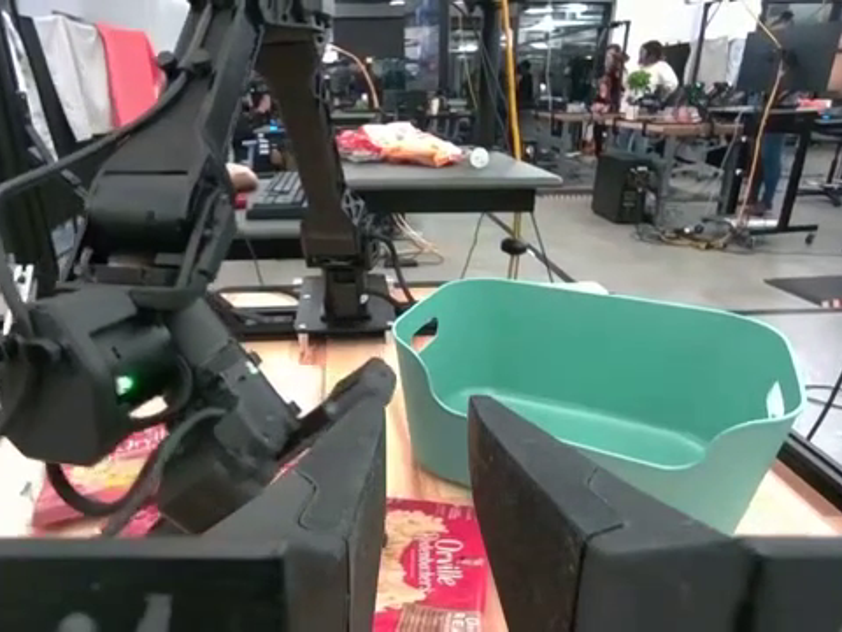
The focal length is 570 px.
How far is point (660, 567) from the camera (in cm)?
4.9
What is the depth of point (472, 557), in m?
0.374
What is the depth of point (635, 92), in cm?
428.9
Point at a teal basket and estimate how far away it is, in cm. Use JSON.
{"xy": [653, 380], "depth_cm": 49.3}
